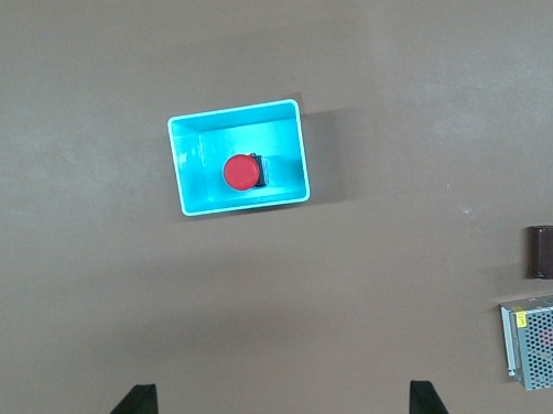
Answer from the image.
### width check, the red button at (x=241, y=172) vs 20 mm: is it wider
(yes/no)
yes

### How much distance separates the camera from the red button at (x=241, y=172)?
Maybe 45.4 cm.

